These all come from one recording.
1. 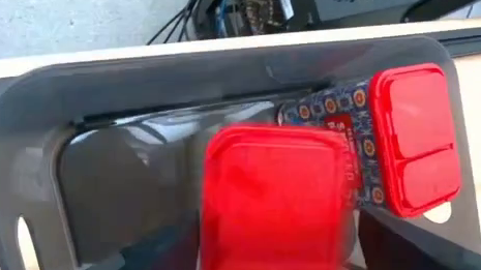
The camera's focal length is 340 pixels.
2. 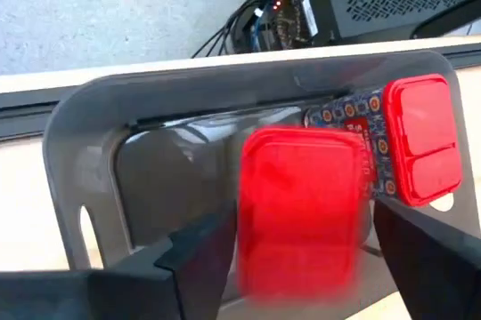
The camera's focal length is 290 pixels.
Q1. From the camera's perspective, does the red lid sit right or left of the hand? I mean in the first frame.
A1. right

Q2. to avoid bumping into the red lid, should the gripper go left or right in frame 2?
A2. left

